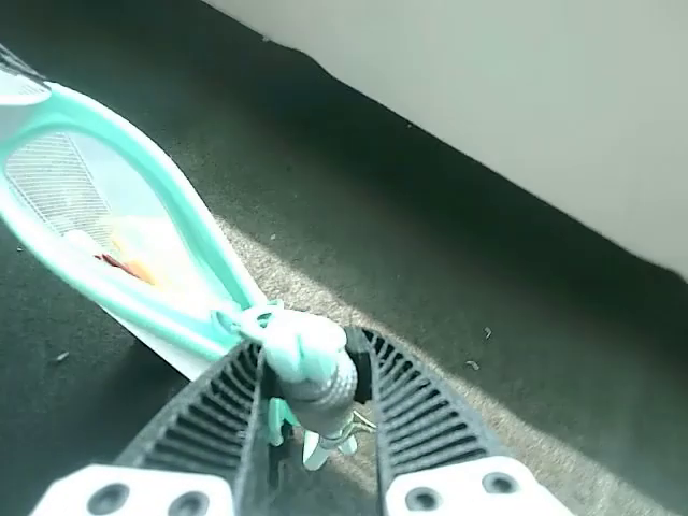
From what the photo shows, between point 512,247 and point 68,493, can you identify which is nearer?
point 68,493

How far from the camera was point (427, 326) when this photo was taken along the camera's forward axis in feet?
1.265

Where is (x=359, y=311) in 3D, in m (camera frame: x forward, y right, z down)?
(0.385, 0.017, 0.048)

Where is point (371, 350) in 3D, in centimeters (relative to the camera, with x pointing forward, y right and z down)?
(11.9, 0.8, 2.5)

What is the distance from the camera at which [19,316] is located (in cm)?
34.7

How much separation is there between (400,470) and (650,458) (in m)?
0.362

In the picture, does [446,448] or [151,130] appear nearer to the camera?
[446,448]

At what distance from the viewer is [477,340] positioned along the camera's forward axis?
38.5 centimetres

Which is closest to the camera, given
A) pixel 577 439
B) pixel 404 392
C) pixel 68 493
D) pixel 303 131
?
pixel 68 493

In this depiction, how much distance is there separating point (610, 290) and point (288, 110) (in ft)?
1.140

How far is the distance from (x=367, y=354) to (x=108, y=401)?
267 mm

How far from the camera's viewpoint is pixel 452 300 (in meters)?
0.401

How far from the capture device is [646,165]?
14.86 inches

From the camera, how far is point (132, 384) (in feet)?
1.086

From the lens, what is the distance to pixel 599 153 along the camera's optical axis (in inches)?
15.50

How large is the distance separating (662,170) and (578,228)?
0.324ft

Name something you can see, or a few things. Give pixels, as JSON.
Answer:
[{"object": "pouch", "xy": [103, 210]}]

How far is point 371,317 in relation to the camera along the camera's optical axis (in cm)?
38.3
